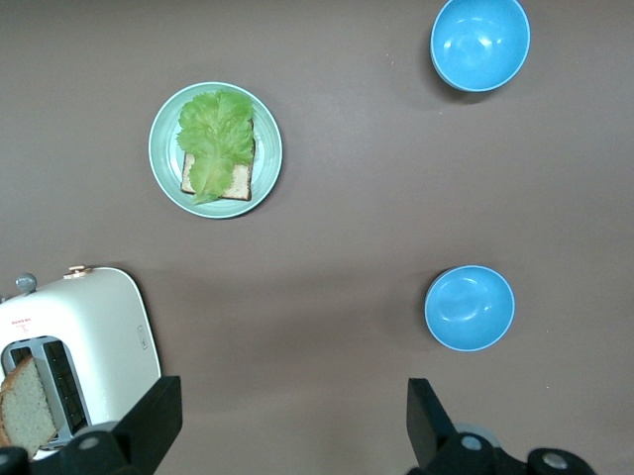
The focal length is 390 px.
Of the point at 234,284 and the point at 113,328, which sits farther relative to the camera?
the point at 234,284

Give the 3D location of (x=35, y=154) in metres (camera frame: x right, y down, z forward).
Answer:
(-0.442, -0.135, 0.590)

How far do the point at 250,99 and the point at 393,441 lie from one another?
60.6 centimetres

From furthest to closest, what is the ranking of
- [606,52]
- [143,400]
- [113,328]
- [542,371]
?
[542,371], [606,52], [113,328], [143,400]

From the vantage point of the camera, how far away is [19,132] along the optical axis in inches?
23.06

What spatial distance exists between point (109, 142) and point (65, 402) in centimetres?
37.5

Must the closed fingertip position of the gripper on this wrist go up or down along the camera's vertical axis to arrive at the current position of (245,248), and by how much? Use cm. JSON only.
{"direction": "up", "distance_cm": 5.1}

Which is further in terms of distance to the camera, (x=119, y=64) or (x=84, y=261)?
(x=84, y=261)

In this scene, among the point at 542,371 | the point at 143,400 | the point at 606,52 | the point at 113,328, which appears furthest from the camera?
the point at 542,371

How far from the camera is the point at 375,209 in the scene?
599 millimetres

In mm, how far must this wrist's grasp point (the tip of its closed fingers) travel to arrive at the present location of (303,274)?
451

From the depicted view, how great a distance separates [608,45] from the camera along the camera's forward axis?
0.561m

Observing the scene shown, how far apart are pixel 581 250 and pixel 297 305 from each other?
46.0cm

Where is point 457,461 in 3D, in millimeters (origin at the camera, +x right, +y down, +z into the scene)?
(35, 56, 96)

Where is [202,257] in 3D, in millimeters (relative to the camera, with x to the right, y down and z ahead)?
(-187, 25, 612)

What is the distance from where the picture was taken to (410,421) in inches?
5.63

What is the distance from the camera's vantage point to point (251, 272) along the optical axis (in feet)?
2.016

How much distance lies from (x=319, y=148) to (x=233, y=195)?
149 mm

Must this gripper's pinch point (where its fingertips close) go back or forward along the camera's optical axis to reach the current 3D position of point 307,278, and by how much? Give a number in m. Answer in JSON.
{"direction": "forward", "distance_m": 0.451}

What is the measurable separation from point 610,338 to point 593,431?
0.166 metres

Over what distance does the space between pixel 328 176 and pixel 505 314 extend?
0.340m

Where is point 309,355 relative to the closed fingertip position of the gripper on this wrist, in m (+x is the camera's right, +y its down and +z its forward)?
(-0.007, 0.126, 0.470)

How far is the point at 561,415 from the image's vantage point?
645 mm

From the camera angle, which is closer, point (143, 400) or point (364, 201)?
point (143, 400)

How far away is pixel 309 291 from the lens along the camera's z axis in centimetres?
61.8

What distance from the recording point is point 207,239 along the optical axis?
608 mm

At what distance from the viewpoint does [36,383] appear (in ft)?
1.561
